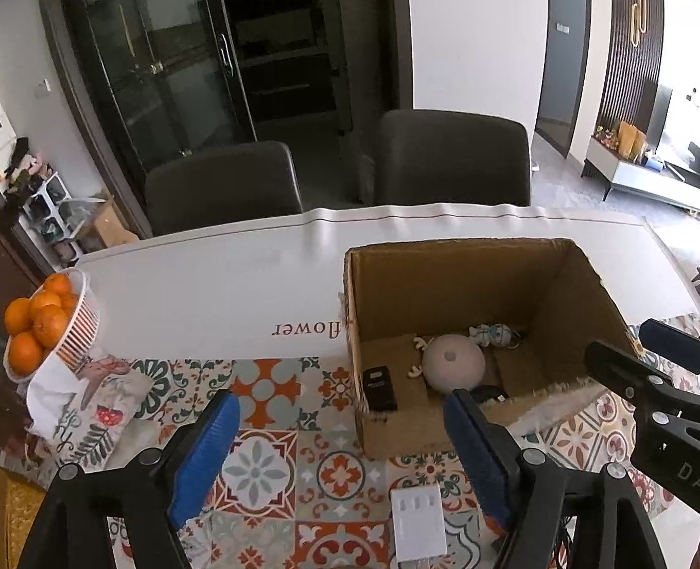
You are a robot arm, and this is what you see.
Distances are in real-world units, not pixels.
Please determine how far apart the spot at pixel <305, 225> and the spot at pixel <263, 299> are.
Answer:
172mm.
Camera-to-spot at pixel <76, 399> range?
Answer:
269mm.
I want to know how far the spot at pixel <263, 299> is from the camera.
Answer:
446mm.
How far from the spot at pixel <262, 541> is the spot at pixel <76, 399>?
Answer:
288mm.
please estimate depth for the spot at pixel <305, 225>
Answer:
554mm.
